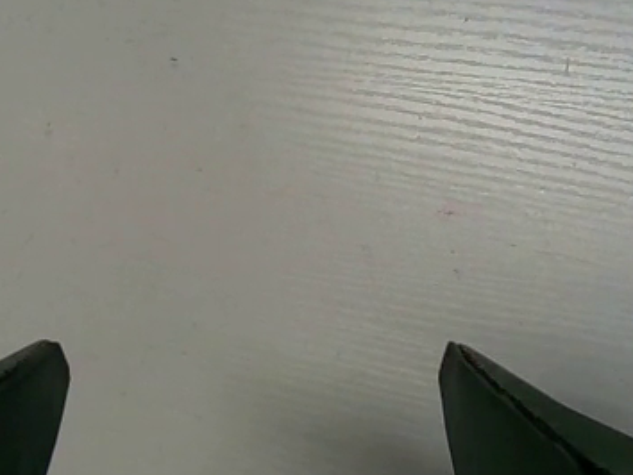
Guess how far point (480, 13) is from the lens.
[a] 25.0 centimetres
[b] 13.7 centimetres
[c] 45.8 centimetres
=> [a] 25.0 centimetres
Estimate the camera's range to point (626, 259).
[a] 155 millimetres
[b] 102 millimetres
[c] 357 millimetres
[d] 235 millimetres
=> [d] 235 millimetres
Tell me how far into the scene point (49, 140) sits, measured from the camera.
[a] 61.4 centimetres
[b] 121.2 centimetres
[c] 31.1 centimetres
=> [c] 31.1 centimetres
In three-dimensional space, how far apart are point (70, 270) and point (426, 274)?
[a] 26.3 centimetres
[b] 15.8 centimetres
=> [b] 15.8 centimetres
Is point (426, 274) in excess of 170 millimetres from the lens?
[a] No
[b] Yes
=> [b] Yes
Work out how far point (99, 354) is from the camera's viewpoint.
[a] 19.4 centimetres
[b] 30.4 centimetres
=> [b] 30.4 centimetres
